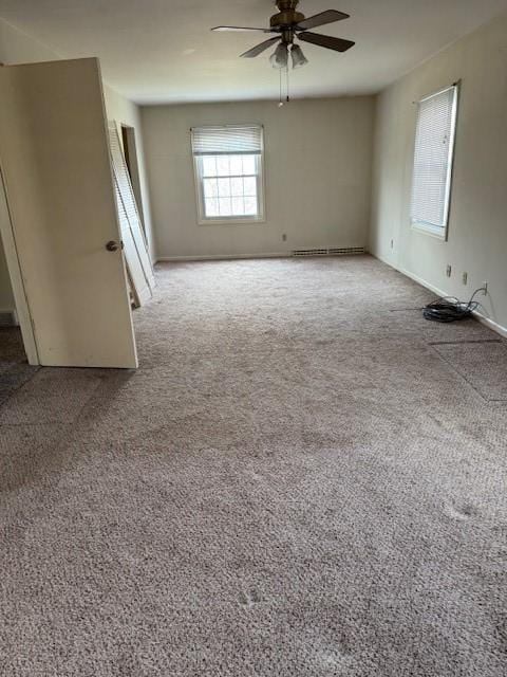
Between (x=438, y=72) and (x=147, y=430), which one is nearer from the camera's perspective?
(x=147, y=430)

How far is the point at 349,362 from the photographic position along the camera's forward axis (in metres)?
3.44

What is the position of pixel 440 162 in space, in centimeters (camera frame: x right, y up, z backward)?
(193, 181, -485)

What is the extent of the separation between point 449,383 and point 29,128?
312cm

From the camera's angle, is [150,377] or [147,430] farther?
[150,377]

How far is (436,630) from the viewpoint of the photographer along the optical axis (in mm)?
1406

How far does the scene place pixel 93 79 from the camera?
2822 mm

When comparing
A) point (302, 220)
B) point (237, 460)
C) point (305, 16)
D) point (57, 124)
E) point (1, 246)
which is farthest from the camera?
point (302, 220)

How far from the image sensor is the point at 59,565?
1.69 meters

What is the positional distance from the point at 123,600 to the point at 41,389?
6.41 ft

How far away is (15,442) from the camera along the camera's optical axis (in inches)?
98.9

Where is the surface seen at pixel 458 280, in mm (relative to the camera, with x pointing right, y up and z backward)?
(2016, 565, -4621)

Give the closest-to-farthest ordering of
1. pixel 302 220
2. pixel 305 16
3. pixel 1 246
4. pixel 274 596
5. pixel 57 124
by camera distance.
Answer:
pixel 274 596
pixel 57 124
pixel 305 16
pixel 1 246
pixel 302 220

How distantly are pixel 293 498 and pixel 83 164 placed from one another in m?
2.39

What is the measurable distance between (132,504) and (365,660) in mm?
1095

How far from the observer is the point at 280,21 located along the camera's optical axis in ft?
10.0

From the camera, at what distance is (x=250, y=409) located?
2.79 metres

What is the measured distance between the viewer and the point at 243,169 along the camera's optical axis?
7.55 meters

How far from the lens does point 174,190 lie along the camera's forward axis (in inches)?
299

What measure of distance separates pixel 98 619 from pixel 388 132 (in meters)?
6.81

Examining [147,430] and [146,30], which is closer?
[147,430]

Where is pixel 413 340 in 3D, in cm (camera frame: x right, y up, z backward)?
(130, -1, -383)

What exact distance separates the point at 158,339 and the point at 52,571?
2.55m
